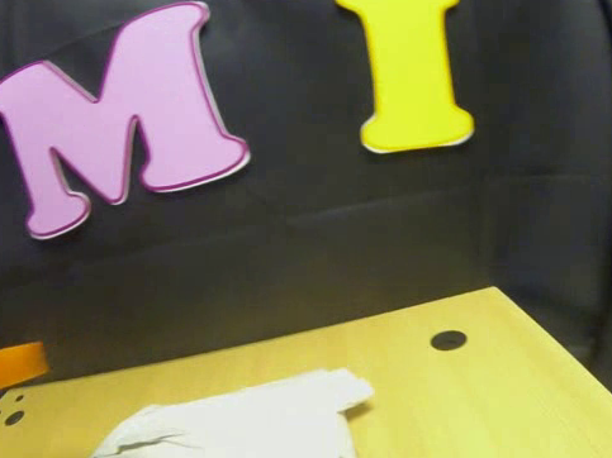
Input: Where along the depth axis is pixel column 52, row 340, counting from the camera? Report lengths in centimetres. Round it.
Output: 65
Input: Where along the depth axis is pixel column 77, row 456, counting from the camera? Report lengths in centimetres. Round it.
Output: 46
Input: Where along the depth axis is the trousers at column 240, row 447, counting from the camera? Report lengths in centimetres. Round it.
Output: 39
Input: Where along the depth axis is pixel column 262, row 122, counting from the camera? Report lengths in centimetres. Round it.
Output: 55
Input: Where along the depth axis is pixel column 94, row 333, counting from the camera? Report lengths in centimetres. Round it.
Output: 65
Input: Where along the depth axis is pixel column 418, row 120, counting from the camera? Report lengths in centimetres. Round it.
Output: 57
